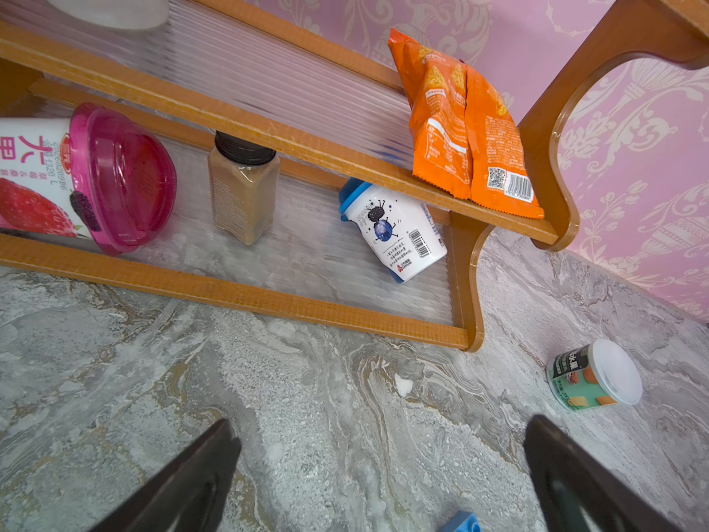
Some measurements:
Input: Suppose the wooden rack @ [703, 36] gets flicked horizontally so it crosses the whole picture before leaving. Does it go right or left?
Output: left
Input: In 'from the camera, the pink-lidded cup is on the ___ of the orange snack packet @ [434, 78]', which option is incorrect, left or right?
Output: right
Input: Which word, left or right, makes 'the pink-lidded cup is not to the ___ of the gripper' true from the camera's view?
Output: right
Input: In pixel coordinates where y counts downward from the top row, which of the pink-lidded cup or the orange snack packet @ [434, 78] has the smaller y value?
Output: the orange snack packet
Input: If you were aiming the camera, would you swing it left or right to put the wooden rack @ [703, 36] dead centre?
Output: right
